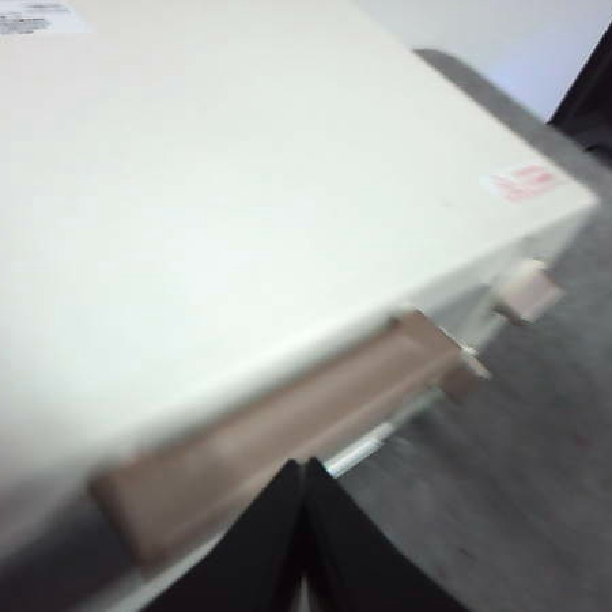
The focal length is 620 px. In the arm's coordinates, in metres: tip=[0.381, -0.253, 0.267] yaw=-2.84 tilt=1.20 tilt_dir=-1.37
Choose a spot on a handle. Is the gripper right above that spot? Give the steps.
Handle: pixel (282, 423)
Going straight down, the gripper lands at: (275, 549)
Gap right in the picture ≈ 0.003 m
Gap up in the picture ≈ 0.045 m
Picture right, in the arm's axes = (cos(yaw), sin(yaw)) = (cos(-2.84), sin(-2.84)) = (-0.955, -0.297)
Picture up, in the arm's axes = (-sin(yaw), cos(yaw)) = (0.297, -0.955)
Move = gap right × picture right + gap up × picture up = 0.003 × (-0.955, -0.297) + 0.045 × (0.297, -0.955) = (0.010, -0.044) m
New position = tip + move = (0.381, -0.253) + (0.010, -0.044) = (0.391, -0.297) m
Distance to move = √(0.010² + (-0.044)²) = 0.045 m
Lined up (within 0.02 m)? 0.045 ≥ 0.02, so no
